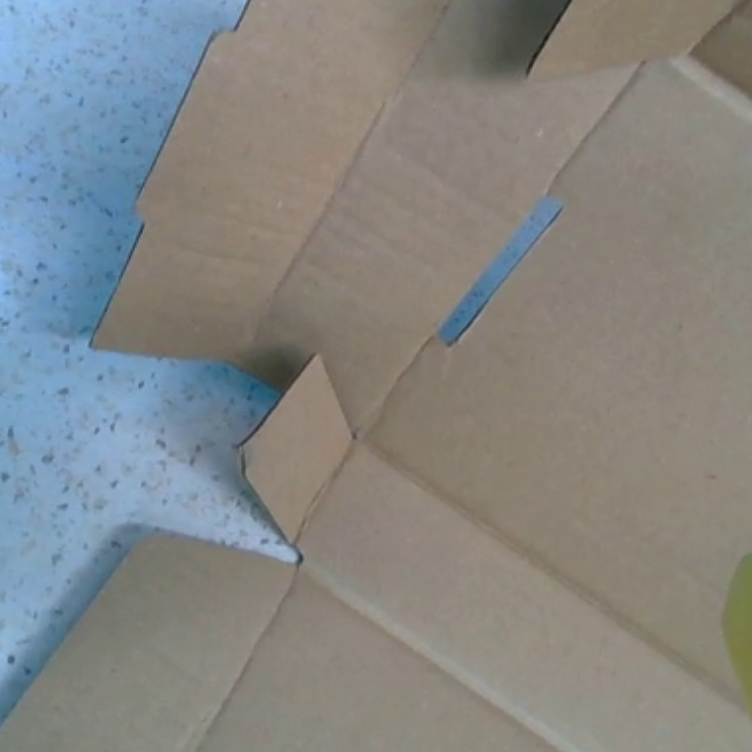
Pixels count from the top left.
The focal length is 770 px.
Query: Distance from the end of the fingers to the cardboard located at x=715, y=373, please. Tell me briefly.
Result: Roughly 7.0 in.
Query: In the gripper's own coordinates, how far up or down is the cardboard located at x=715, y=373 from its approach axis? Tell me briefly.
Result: It's 1.9 in down in the gripper's frame.
